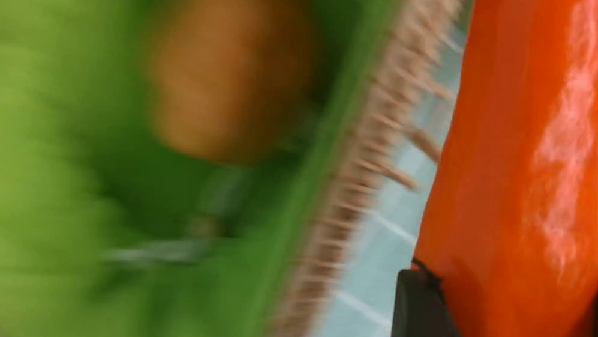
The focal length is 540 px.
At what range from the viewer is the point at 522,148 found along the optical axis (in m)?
0.10

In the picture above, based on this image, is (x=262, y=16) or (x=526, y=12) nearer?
(x=526, y=12)

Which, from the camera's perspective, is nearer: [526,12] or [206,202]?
[526,12]

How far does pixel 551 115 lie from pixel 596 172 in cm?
1.5

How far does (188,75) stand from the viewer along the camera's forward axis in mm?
229

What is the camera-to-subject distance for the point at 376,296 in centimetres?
30.2

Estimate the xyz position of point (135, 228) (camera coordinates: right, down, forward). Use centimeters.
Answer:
(-8.0, 2.9, 26.6)

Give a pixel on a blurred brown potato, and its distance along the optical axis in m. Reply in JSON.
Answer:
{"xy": [228, 59], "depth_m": 0.224}

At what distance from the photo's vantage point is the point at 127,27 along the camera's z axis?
252 mm

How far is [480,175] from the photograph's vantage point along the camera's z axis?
0.11 meters

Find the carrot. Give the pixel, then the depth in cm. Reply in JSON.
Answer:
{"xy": [520, 150], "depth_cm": 10.3}

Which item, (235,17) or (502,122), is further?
(235,17)

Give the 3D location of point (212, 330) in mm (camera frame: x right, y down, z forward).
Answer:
(-33, 61, 206)

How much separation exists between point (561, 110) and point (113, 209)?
215 millimetres

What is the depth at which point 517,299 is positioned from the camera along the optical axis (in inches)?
4.06

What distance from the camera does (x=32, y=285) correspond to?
21.5 centimetres

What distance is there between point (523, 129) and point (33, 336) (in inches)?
7.34

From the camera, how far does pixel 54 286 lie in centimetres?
22.2

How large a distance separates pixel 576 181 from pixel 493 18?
36 mm
